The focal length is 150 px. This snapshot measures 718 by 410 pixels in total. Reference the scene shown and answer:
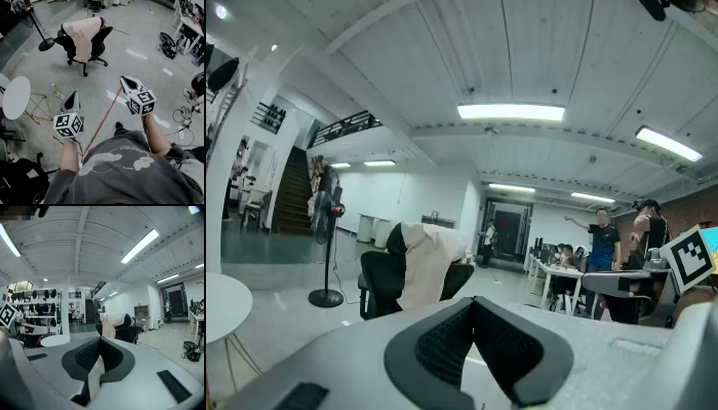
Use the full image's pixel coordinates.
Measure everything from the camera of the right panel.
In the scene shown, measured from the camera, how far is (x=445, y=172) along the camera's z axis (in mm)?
4021

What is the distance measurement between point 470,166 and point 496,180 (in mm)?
935

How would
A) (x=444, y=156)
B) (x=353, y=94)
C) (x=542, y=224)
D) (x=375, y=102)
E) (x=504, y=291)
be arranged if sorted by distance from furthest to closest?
(x=542, y=224) → (x=444, y=156) → (x=504, y=291) → (x=375, y=102) → (x=353, y=94)

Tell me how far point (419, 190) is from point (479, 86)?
2.908m

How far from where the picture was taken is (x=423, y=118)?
104.93 inches

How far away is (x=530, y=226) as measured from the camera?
4755 millimetres

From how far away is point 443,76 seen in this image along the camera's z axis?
1.702m

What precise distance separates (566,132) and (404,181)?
3.960 metres

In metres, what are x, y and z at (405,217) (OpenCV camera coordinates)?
(-1.484, 0.311, 3.967)

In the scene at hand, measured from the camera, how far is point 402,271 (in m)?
0.613

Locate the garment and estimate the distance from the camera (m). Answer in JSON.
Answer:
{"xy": [425, 261], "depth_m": 0.485}

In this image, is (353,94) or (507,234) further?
(507,234)

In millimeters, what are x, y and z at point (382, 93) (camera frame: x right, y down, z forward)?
(-1282, -1801, 2098)

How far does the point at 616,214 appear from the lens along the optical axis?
154.04 inches

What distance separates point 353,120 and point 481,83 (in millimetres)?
4546

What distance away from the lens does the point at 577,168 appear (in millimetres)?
2942

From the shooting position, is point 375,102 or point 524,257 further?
point 524,257

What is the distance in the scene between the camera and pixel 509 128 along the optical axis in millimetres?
2360
